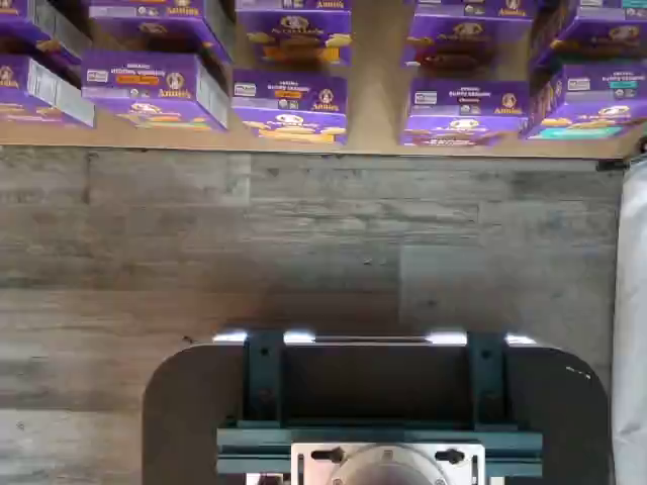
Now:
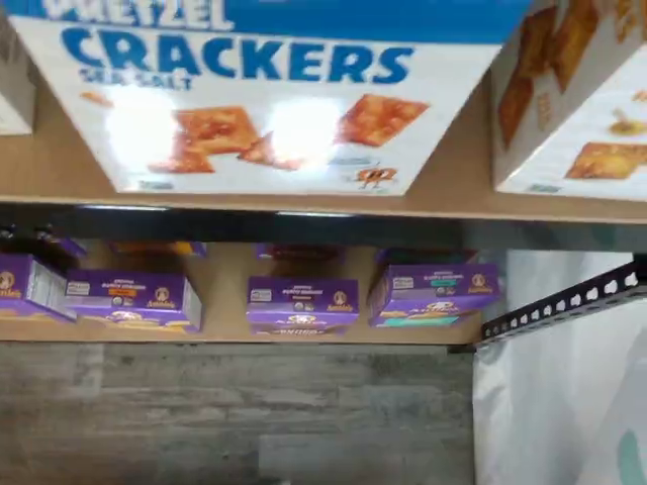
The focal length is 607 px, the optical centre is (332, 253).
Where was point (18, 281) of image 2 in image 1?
[187, 81]
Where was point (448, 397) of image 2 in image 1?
[593, 214]
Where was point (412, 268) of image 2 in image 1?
[590, 67]
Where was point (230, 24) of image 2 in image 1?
out of view
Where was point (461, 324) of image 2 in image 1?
[621, 136]
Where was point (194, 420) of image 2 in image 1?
[338, 230]
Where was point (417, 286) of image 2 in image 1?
[593, 88]
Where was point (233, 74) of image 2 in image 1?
out of view
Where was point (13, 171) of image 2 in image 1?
out of view
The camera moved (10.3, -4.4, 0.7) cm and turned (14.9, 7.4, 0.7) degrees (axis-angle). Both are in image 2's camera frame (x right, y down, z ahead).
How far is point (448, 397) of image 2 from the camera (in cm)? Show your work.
Match in image 1: (593, 214)
Lens distortion: small
Corrected for the turn = (593, 214) rotated by (-14.9, -7.4, -0.7) degrees = (508, 369)
Shift in x = 508 - 448 = 60 px
Pixels from centre = 508 - 332 = 176 px
Depth = (focal length × move right - pixels from centre × move ahead) / shift = (607 × 10.3 - 176 × 0.7) / 60 = (6252.1 - 123.2) / 60 = 6128.9 / 60 = 102.1 cm
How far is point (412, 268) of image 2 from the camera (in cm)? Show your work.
Match in image 1: (590, 67)
Lens distortion: small
Corrected for the turn = (590, 67) rotated by (-14.9, -7.4, -0.7) degrees = (492, 232)
Shift in x = 492 - 412 = 80 px
Pixels from centre = 492 - 332 = 160 px
Depth = (focal length × move right - pixels from centre × move ahead) / shift = (607 × 10.3 - 160 × 0.7) / 80 = (6252.1 - 112) / 80 = 6140.1 / 80 = 76.8 cm
